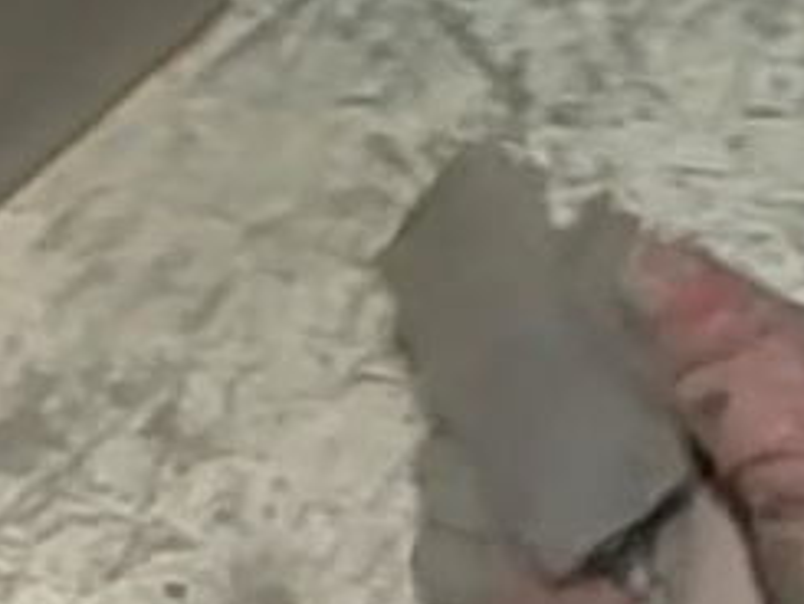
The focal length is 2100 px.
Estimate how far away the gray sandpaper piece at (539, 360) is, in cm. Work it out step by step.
Edge pixels: (448, 159), (607, 560)
Actual size ~ 7.7 cm
Size in pixels = sqrt((607 - 448)**2 + (560 - 159)**2) = 431 px
Depth = focal length * actual size / size in pixels = 2100 * 7.7 / 431 = 37.5 cm
